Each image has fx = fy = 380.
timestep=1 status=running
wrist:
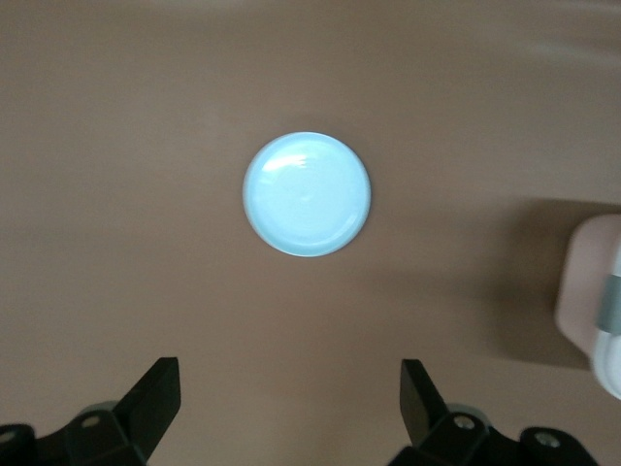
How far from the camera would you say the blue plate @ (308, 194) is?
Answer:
57.7 cm
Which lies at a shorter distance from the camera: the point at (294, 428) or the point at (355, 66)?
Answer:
The point at (355, 66)
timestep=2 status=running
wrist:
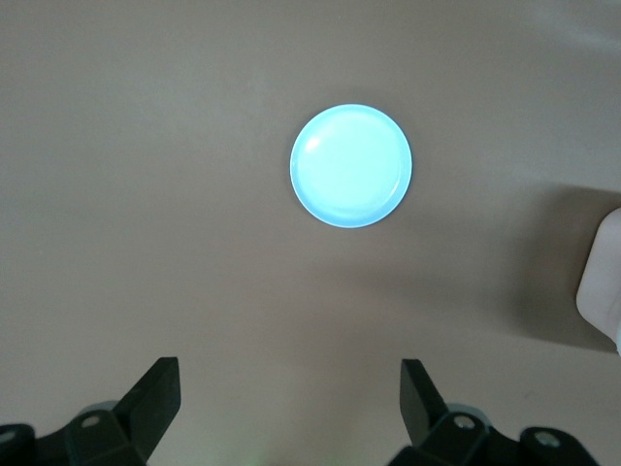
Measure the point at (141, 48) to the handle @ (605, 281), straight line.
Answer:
77.7 cm
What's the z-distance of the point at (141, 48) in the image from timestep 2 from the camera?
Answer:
57.8 cm
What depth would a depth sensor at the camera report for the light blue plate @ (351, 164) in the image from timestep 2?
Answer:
58.7 cm
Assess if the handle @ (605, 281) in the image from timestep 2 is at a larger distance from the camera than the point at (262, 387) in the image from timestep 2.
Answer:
No
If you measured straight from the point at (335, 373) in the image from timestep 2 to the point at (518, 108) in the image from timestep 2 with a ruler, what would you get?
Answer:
52.2 cm
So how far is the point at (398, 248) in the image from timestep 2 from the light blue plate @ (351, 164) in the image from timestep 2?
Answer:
15.5 cm
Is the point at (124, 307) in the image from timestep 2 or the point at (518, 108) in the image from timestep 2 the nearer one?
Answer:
The point at (518, 108) in the image from timestep 2
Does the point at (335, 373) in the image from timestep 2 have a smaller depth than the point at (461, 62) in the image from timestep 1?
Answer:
No
